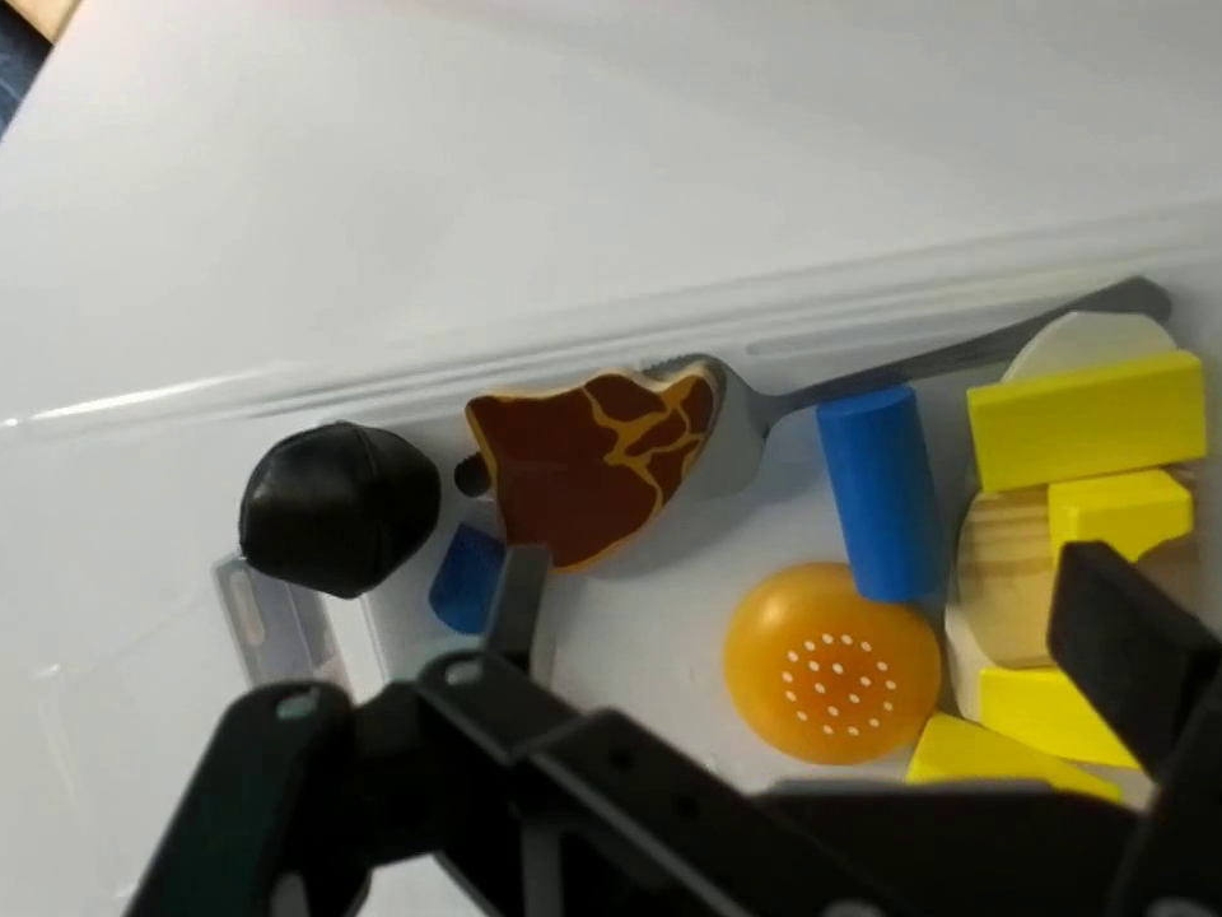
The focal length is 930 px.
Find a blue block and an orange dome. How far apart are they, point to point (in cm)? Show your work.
Blue block: pixel (884, 497), depth ≈ 27.5 cm
Orange dome: pixel (834, 675), depth ≈ 28.4 cm
Gap across the image ≈ 5.6 cm
Depth gap = 28.4 − 27.5 = 0.9 cm
Total distance = √(gap across the image² + depth gap²) = √(5.6² + 0.9²) = 5.7 cm
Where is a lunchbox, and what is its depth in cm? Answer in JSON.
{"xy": [648, 651], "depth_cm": 33.7}
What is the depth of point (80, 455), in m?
0.360
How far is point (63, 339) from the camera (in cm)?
34.7
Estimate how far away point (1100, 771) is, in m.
0.286
